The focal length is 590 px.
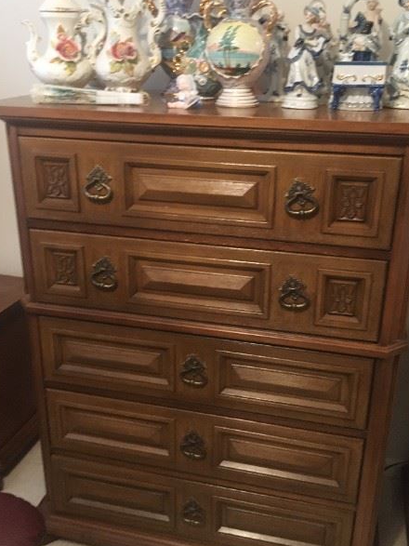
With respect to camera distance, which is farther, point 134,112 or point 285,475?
point 285,475

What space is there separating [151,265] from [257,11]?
0.65 meters

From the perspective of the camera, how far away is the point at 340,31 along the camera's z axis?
1.38m

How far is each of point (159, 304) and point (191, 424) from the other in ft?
1.09

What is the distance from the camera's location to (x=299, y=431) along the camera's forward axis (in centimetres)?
141

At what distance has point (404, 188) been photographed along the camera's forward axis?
1139 mm

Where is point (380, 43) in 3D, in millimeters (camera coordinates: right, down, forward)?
(410, -534, 1350)

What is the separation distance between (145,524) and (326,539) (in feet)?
1.62

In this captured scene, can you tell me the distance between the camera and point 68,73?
134 centimetres

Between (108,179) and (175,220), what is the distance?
6.8 inches

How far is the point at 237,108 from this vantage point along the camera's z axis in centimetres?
130

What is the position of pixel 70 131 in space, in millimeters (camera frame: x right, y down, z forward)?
(-293, -308, 1274)

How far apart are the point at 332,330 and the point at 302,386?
0.16 meters

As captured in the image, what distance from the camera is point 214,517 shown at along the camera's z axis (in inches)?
62.0

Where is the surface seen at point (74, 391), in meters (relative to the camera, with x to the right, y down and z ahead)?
(-0.34, 0.31, 1.54)

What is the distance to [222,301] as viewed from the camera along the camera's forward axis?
1.34 metres

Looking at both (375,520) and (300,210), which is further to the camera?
(375,520)

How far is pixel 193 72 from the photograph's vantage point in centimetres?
141

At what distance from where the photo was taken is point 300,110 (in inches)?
50.7

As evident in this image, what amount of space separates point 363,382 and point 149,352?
51 cm
